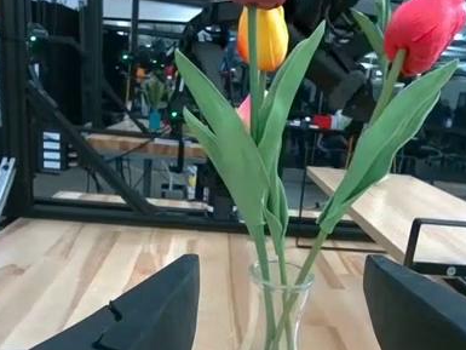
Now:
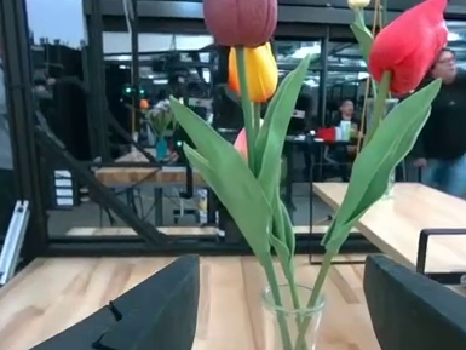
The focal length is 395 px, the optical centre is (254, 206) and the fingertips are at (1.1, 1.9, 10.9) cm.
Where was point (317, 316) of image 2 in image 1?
[304, 295]
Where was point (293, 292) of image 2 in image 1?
[282, 269]
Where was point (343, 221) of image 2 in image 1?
[341, 199]
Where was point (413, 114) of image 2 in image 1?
[425, 94]
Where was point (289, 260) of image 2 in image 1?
[281, 237]
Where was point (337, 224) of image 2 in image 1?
[334, 203]
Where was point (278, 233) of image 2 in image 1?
[273, 207]
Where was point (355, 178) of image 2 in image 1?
[357, 157]
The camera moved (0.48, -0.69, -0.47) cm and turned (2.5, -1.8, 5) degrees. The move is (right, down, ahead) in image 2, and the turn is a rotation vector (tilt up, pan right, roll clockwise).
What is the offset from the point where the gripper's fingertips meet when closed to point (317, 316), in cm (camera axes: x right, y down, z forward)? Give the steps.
In image 1: (304, 295)
Lens distortion: small
With the camera's turn undone = (304, 295) rotated by (-2.5, 1.8, -5) degrees = (326, 308)
Parallax in x = 326 - 317 = 9 px, too small to triangulate
Depth ≈ 27.0 cm
Right of the camera = (x - centre x) × depth / focal length = (317 - 254) × 27.0 / 395 = 4.3 cm
Down from the camera = (y - centre y) × depth / focal length = (316 - 206) × 27.0 / 395 = 7.5 cm
From the fingertips = (right, down, depth) - fingertips = (4.3, 7.5, 27.0) - (1.1, 1.9, 10.9) = (3.2, 5.6, 16.1) cm
Between the fingers? no
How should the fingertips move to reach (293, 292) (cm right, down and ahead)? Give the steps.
In image 1: (282, 269)
Lens distortion: small
With the camera's turn undone = (282, 269) rotated by (-2.5, 1.8, -5) degrees = (301, 284)
Parallax in x = 301 - 293 = 8 px, too small to triangulate
Depth ≈ 27.6 cm
Right of the camera = (x - centre x) × depth / focal length = (293 - 254) × 27.6 / 395 = 2.7 cm
Down from the camera = (y - centre y) × depth / focal length = (292 - 206) × 27.6 / 395 = 6.0 cm
From the fingertips = (right, down, depth) - fingertips = (2.7, 6.0, 27.6) - (1.1, 1.9, 10.9) = (1.6, 4.1, 16.7) cm
Between the fingers? no
